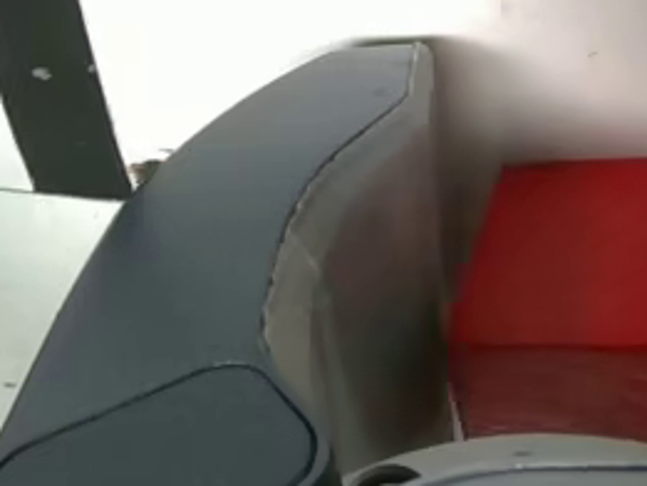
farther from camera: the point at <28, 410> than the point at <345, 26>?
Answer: no
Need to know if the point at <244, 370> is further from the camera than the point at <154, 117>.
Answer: no
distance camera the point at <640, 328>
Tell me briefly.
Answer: Roughly 110 millimeters from the viewpoint.
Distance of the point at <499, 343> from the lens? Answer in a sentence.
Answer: It's about 114 millimeters away.
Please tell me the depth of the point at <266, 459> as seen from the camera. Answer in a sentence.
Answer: I'd estimate 70 millimeters.
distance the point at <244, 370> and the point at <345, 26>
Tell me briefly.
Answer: Looks like 74 millimeters.
